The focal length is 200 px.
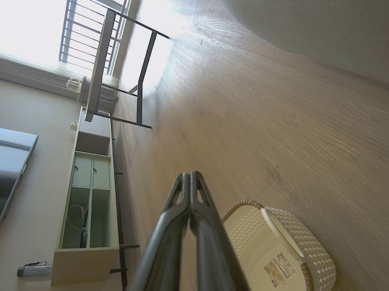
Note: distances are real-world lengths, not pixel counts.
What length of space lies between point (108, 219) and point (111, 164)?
1.728 ft

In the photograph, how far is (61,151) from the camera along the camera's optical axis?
213.8 centimetres

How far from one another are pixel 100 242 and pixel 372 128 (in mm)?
1780

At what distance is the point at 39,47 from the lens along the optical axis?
2.839 meters

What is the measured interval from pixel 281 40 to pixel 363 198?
0.334 meters

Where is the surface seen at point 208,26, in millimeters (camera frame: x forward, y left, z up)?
(1044, -76, 629)

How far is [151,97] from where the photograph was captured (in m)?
1.687

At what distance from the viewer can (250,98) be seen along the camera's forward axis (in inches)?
27.27

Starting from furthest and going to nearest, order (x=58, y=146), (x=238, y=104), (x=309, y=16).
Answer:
(x=58, y=146), (x=238, y=104), (x=309, y=16)

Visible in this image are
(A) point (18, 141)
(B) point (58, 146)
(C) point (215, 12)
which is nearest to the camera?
(C) point (215, 12)

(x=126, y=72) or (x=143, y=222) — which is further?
(x=126, y=72)

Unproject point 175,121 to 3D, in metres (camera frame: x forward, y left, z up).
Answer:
(1.196, 0.116, 0.144)

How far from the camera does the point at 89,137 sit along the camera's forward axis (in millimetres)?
2094

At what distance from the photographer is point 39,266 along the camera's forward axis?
1241mm

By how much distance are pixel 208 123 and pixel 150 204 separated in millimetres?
729

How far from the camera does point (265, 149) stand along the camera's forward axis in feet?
1.980

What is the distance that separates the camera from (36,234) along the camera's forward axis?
4.594ft

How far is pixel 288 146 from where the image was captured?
53.9 centimetres

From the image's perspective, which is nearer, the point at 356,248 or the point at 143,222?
the point at 356,248

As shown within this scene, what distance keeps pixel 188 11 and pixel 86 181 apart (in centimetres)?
148.6

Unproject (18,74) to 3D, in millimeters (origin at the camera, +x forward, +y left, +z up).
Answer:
(2677, 2483, 1008)

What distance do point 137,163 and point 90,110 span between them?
22.96 inches

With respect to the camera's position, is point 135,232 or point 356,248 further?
point 135,232
